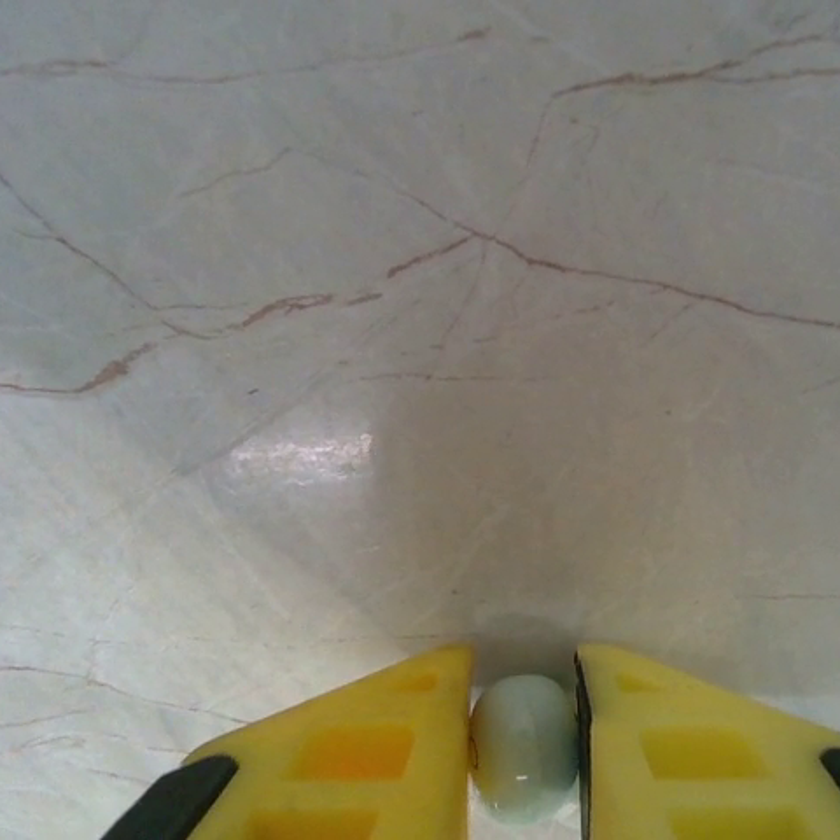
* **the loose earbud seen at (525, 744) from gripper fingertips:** 0.01 m
